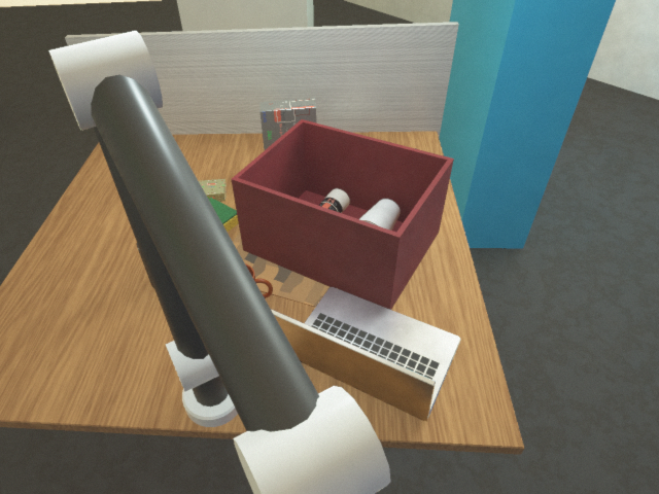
Taking depth into account, the spot at <119, 307> and the laptop at pixel <379, 339> are 0.591 m apart.
Taking depth into account, the spot at <604, 238> and the spot at <366, 196> are 1.484 m apart.
Taking depth into account, the spot at <252, 418> and the spot at <405, 285> are 0.779 m apart.
